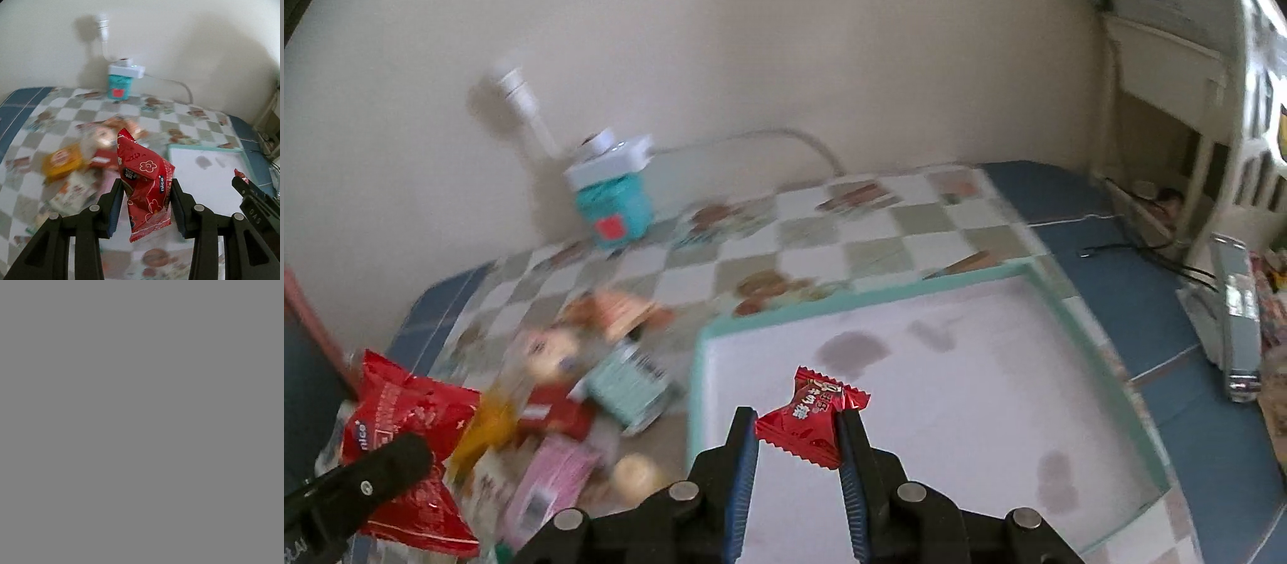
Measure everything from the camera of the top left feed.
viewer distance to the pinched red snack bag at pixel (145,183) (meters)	0.094
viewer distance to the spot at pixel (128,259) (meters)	0.175
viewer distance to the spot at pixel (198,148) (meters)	0.354
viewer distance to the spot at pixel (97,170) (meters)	0.290
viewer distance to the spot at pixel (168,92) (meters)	0.533
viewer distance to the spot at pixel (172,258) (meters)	0.183
